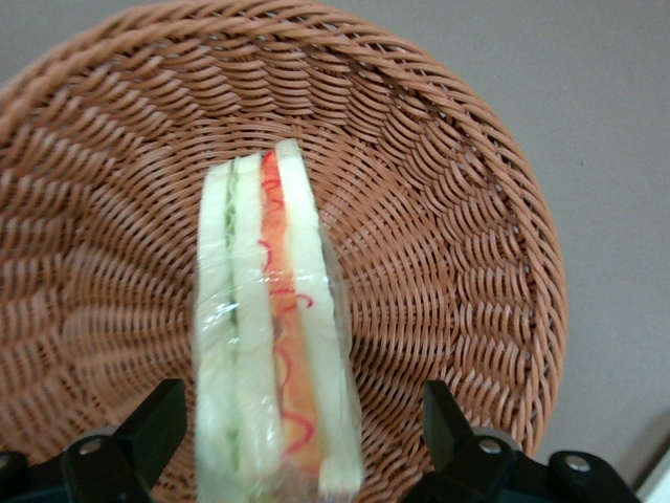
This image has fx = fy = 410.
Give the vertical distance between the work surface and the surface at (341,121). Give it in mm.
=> 16 mm
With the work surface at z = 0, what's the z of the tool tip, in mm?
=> 77 mm
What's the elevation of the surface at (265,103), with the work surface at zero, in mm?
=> 18 mm
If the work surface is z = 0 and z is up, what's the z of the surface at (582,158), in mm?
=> 0 mm
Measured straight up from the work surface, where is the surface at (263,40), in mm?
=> 49 mm
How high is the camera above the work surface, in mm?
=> 235 mm
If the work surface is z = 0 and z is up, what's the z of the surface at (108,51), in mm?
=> 56 mm
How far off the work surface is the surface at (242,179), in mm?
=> 50 mm
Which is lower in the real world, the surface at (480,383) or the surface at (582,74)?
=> The surface at (582,74)
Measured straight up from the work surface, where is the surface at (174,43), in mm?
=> 51 mm
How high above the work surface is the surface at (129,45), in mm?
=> 56 mm
